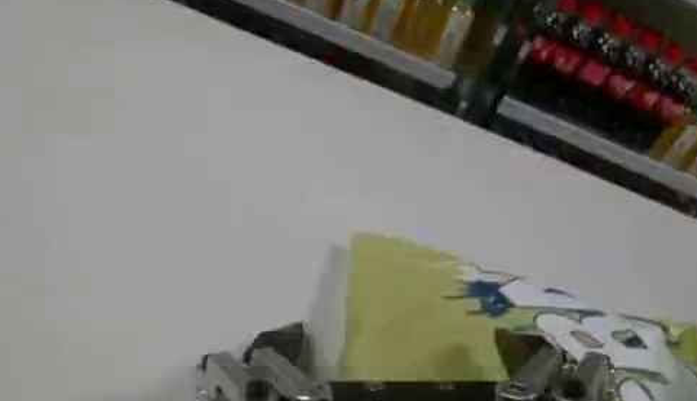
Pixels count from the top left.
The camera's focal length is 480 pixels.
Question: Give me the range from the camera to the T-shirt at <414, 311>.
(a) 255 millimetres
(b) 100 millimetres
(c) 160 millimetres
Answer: a

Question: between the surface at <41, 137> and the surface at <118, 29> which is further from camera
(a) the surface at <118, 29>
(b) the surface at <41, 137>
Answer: a

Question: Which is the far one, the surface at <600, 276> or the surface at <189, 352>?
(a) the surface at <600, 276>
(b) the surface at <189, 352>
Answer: a

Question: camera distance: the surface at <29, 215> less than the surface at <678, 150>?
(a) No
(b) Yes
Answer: b

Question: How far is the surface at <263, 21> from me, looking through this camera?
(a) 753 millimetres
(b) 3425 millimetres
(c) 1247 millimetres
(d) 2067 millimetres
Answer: c

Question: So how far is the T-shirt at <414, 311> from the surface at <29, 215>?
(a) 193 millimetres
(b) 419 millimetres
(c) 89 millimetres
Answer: a

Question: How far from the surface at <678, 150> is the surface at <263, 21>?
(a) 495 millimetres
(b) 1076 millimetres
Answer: b

